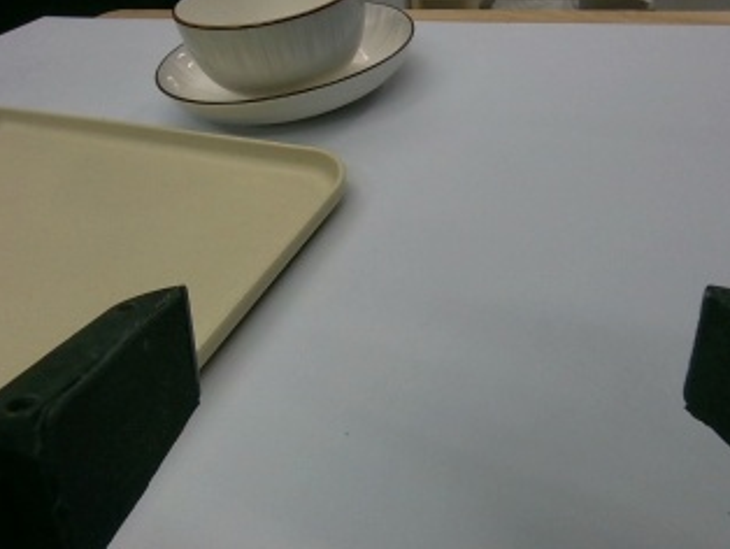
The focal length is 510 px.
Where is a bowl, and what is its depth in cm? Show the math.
Location: (266, 38)
Edge pixels: (184, 41), (359, 41)
Size in pixels = 359 - 184 = 175 px
Physical size: about 9.9 cm
Distance from the camera = focal length * physical size / size in pixels = 510 * 9.9 / 175 = 28.9 cm
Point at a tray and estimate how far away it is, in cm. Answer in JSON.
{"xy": [70, 212], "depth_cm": 27.8}
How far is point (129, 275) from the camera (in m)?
0.232
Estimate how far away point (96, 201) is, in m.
0.282
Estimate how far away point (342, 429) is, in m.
0.164
